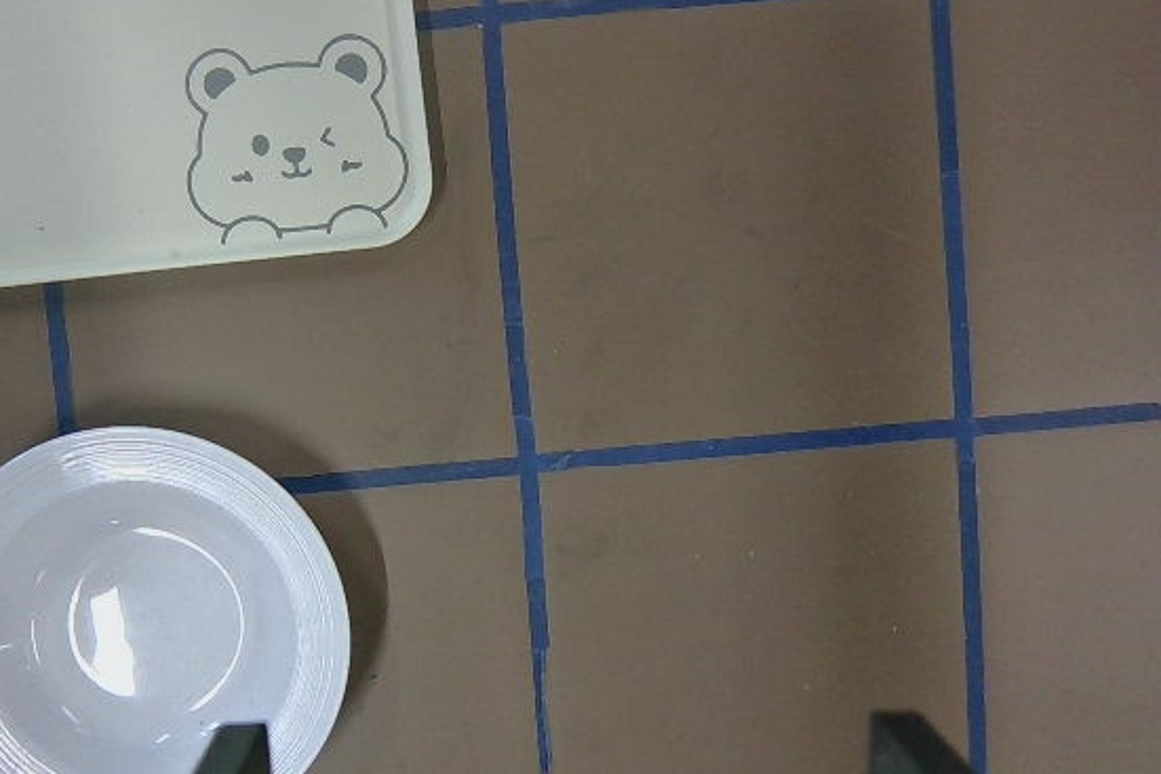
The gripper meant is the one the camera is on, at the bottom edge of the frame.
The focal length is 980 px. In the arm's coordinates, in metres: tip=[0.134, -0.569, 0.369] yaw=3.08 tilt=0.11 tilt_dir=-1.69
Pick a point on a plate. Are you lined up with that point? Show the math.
Plate: at (133, 595)
Going straight down, the gripper lands at: (512, 490)
Offset right in the image: about -0.206 m
Offset up in the image: about -0.052 m
Image right, in the arm's axes = (cos(yaw), sin(yaw)) = (cos(3.08), sin(3.08)) = (-0.998, 0.062)
Image up, in the arm's axes = (-sin(yaw), cos(yaw)) = (-0.062, -0.998)
Move = offset right * image right + offset up * image up = -0.206 * (-0.998, 0.062) + (-0.052) * (-0.062, -0.998) = (0.209, 0.039) m
Target = tip + move = (0.134, -0.569) + (0.209, 0.039) = (0.343, -0.530) m
Distance to move = sqrt(0.209^2 + 0.039^2) = 0.213 m
Lined up (within 0.02 m)? 0.213 >= 0.02, so no
